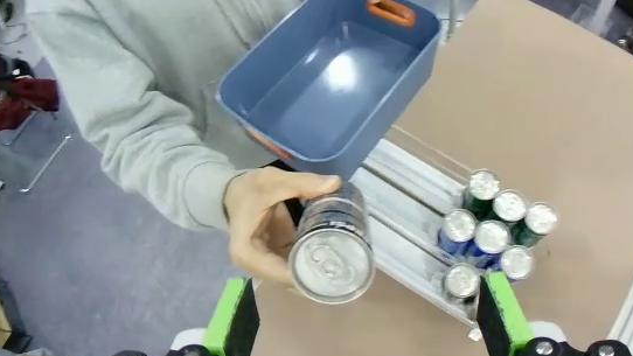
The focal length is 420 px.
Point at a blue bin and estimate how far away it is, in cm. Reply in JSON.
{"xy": [328, 79], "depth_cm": 61.8}
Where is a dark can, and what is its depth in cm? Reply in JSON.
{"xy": [485, 185], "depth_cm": 63.9}
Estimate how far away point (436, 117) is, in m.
0.858
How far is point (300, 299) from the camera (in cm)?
72.2
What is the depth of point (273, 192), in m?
0.358
